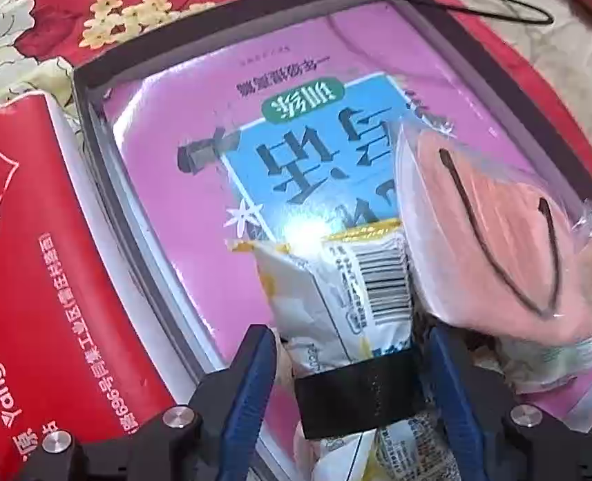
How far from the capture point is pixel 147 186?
0.206 metres

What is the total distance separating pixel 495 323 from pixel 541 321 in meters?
0.026

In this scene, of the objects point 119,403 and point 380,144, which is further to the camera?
point 380,144

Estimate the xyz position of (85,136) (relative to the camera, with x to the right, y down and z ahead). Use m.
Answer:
(-0.103, -0.048, 0.182)

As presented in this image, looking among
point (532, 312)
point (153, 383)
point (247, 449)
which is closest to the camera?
point (247, 449)

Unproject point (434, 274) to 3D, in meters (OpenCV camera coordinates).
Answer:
(0.041, 0.010, 0.122)

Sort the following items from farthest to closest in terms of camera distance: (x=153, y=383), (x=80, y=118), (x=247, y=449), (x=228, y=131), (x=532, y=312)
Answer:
(x=228, y=131), (x=80, y=118), (x=532, y=312), (x=153, y=383), (x=247, y=449)

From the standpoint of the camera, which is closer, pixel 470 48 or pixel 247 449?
pixel 247 449

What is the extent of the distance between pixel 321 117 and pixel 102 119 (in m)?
0.123

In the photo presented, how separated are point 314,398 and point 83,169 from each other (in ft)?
0.358

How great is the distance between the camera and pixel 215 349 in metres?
0.183

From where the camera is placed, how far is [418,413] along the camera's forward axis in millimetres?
110

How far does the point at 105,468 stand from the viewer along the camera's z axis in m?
0.071

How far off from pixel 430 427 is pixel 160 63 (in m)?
0.227

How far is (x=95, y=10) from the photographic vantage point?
0.840 ft

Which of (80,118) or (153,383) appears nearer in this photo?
(153,383)

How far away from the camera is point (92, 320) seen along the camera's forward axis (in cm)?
10.8

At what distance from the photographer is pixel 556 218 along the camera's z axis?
16.5cm

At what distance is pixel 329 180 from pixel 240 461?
0.158 metres

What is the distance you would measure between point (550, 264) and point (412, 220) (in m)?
0.069

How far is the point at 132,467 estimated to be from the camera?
67 mm

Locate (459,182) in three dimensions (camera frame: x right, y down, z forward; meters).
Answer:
(0.059, -0.021, 0.145)

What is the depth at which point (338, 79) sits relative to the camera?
240 millimetres
